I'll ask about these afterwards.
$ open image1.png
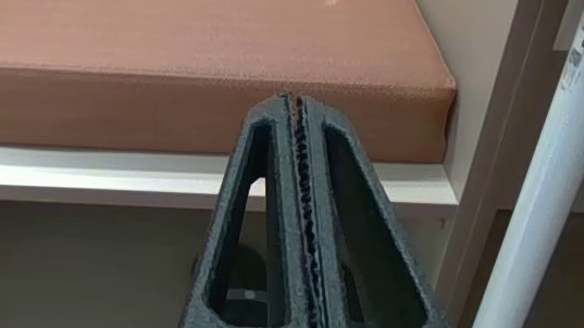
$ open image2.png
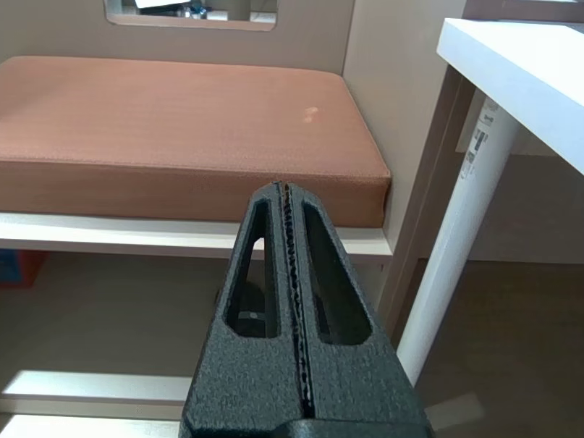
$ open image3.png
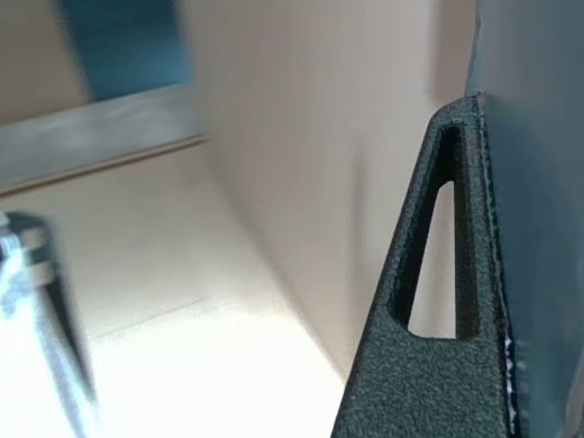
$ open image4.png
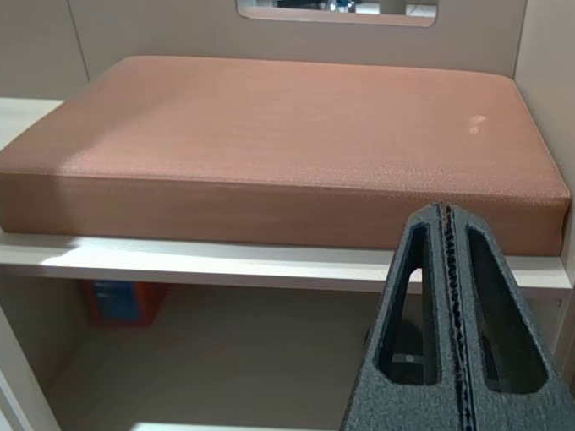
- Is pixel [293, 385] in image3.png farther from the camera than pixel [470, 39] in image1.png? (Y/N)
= Y
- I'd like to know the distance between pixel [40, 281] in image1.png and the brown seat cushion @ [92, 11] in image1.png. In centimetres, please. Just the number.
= 43.4
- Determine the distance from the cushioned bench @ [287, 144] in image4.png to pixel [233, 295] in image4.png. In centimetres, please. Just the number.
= 47.3
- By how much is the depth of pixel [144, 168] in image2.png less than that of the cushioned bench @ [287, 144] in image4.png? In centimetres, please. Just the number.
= 10.3
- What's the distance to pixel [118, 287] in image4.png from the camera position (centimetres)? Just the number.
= 100.0
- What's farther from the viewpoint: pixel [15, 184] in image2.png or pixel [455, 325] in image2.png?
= pixel [455, 325] in image2.png
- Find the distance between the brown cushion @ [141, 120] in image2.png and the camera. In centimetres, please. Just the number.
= 67.3
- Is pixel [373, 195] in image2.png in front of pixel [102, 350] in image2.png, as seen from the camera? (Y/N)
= Y
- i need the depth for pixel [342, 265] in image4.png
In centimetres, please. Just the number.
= 62.0
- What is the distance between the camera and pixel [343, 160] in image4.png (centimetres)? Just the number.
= 64.3
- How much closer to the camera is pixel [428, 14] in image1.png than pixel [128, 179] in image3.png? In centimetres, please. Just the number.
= 81.8
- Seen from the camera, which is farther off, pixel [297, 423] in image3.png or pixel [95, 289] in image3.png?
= pixel [95, 289] in image3.png
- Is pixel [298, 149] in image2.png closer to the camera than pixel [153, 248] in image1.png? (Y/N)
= Y
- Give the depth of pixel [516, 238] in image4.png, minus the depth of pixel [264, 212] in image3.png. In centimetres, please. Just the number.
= -65.9
